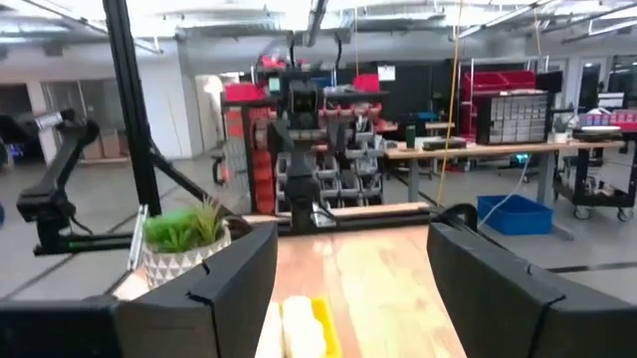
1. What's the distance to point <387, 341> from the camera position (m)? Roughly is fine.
Approx. 0.4 metres
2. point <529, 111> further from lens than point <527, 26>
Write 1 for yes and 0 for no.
0
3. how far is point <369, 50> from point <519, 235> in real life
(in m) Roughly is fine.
Approx. 3.3 metres
